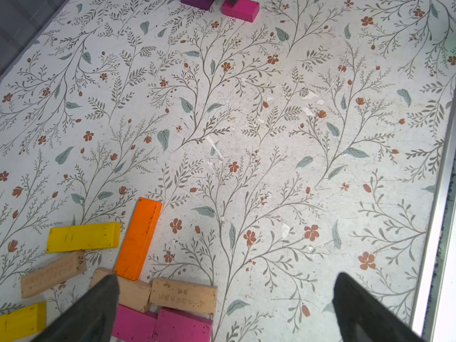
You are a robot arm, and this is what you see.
my fingertips and the distant pink block at 240,9, less than 62 centimetres apart? Return JSON.
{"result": true}
